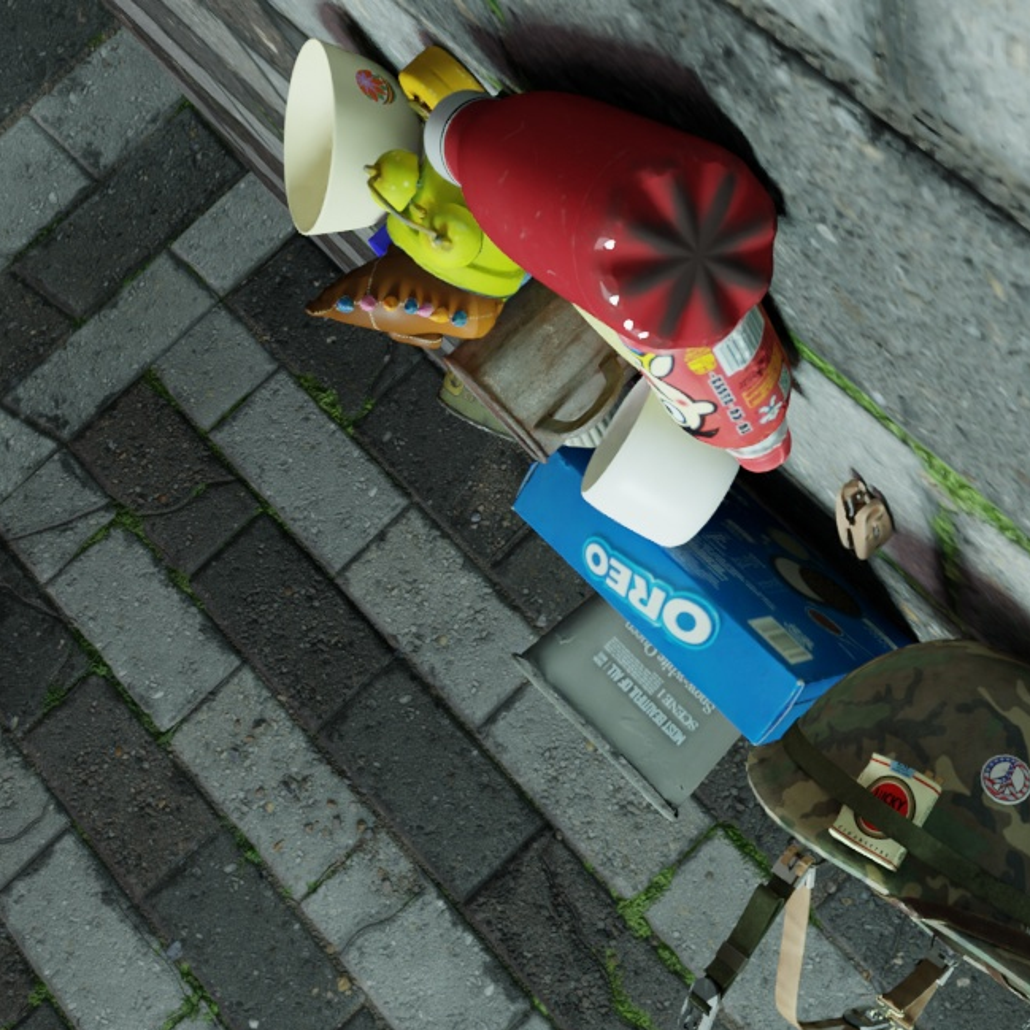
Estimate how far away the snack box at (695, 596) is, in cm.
98.1
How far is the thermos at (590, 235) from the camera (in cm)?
58.4
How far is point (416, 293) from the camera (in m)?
0.81
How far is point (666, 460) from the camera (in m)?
0.85
